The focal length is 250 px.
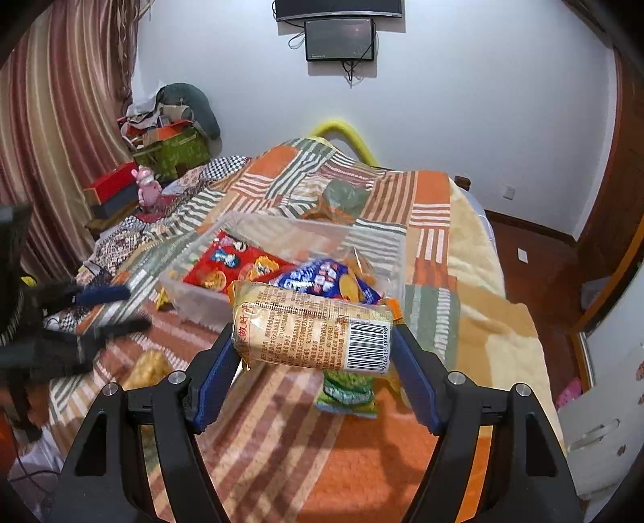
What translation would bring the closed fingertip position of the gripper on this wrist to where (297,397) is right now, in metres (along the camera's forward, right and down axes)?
(0.085, -0.017, 0.086)

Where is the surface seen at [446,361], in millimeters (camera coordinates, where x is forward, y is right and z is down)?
(229, 144, 102)

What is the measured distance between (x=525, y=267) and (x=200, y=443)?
68.00 inches

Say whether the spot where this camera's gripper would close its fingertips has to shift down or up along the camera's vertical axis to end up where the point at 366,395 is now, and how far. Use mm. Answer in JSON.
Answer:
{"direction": "down", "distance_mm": 77}

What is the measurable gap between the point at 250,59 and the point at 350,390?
182.3 centimetres

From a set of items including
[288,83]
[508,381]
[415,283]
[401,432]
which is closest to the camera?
[401,432]

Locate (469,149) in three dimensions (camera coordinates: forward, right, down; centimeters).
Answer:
(123.8, 99.7, -75.9)

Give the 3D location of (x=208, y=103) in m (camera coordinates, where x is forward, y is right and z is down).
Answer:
(1.394, -0.768, -1.191)

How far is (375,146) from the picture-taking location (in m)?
1.44

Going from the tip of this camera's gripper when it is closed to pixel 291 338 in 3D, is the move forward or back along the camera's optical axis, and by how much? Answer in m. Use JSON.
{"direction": "back", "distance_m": 0.026}

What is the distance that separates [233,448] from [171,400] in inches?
6.31

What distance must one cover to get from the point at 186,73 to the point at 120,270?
5.797ft

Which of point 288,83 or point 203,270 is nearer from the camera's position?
point 203,270

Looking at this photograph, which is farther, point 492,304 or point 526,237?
point 526,237

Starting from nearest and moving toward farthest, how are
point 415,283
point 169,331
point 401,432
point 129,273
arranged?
point 401,432 < point 169,331 < point 415,283 < point 129,273

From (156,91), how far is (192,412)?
2088 millimetres

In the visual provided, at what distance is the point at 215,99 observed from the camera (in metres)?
1.40

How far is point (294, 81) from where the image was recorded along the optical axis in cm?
124.6

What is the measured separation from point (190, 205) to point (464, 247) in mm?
726

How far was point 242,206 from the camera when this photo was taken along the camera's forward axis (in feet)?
2.19

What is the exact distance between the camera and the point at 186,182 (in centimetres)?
110.4

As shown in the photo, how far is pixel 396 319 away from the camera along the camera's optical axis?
11.9cm

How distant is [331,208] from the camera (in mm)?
598

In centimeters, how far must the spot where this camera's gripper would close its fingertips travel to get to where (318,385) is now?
12.3

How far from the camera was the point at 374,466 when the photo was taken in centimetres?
15.1

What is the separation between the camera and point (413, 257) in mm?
473

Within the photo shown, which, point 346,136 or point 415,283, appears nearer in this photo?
point 415,283
